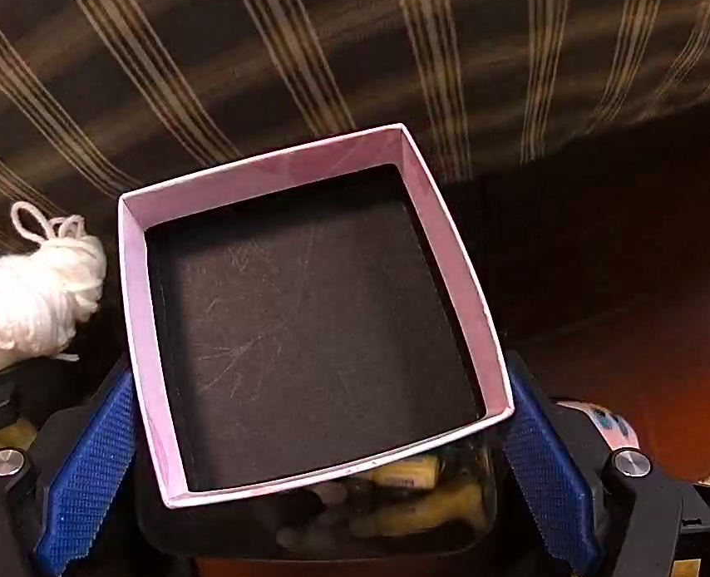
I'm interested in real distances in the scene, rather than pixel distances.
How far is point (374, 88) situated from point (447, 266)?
0.191 feet

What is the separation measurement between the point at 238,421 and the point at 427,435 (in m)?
0.041

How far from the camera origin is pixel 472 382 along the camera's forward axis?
0.109m

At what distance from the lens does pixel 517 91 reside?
15.4 cm

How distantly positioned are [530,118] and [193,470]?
0.156 metres

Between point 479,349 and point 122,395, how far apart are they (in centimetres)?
7.6

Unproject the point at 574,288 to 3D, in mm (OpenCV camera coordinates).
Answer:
(179, 4, 393)

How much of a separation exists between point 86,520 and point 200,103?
109 mm

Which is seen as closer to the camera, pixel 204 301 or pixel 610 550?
pixel 610 550

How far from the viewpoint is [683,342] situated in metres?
0.359

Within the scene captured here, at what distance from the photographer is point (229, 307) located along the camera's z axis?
4.74 inches

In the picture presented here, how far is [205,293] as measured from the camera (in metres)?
0.122

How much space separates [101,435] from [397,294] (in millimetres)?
72

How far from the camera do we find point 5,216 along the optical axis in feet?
0.503

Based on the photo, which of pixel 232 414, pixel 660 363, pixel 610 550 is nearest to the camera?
pixel 610 550

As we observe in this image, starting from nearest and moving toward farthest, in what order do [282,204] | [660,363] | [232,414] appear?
[232,414]
[282,204]
[660,363]

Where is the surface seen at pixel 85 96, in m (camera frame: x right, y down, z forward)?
(-0.073, -0.051, 0.118)

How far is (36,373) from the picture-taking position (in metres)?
0.140

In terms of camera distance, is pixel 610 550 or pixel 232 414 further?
pixel 232 414

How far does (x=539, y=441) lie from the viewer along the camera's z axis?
88 mm

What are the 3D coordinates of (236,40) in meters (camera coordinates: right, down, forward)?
(-0.029, -0.062, 0.115)

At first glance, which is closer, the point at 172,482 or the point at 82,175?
the point at 172,482

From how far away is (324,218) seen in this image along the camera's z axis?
129 mm
